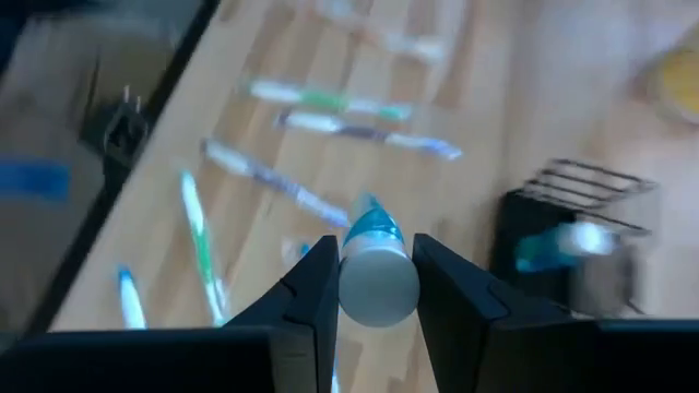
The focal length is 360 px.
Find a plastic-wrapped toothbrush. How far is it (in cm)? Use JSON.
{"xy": [234, 162], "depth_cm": 36.9}
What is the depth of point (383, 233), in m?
0.107
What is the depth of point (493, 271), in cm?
33.4
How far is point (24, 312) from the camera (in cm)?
32.2
